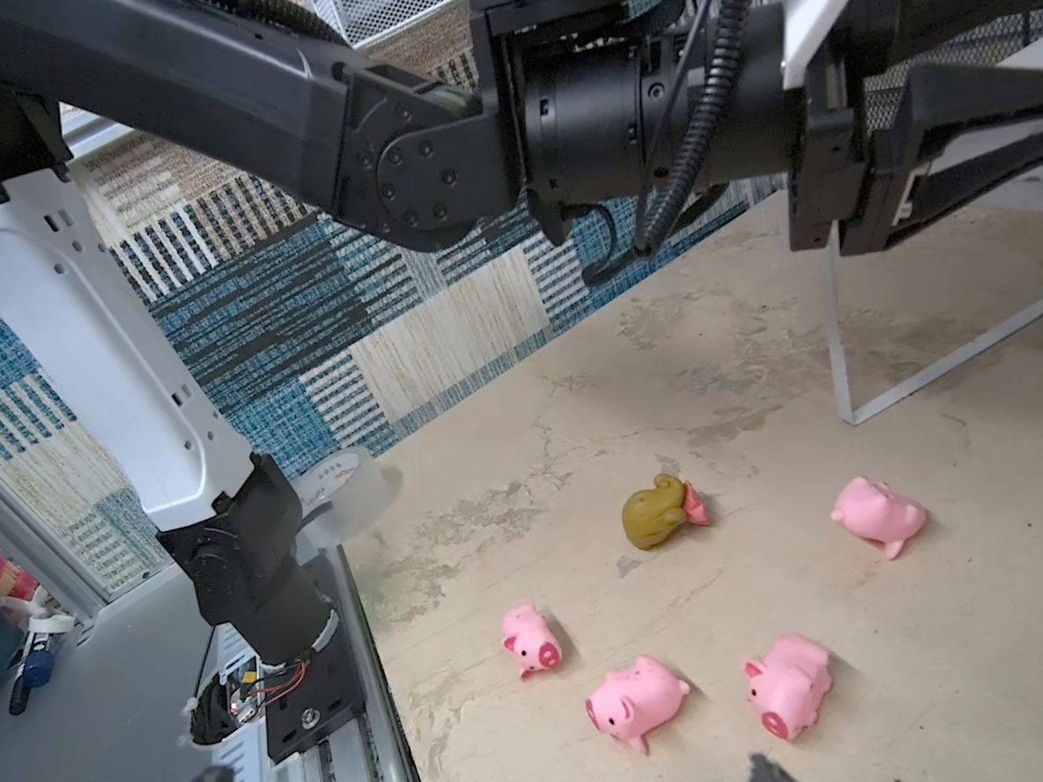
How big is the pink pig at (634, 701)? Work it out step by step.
Actual size ~ 4.1 cm
Edge pixels: (610, 734), (663, 665)
Apparent size = sqrt((663 - 610)**2 + (734 - 665)**2) = 87 px
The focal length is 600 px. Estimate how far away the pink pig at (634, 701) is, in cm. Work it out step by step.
Distance from the camera = focal length * actual size / apparent size = 600 * 4.1 / 87 = 28.3 cm
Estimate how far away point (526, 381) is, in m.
0.689
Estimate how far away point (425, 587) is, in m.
0.479
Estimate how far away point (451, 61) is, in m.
0.668
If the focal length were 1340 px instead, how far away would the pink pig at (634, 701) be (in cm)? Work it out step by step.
Distance from the camera = focal length * actual size / apparent size = 1340 * 4.1 / 87 = 63.1 cm
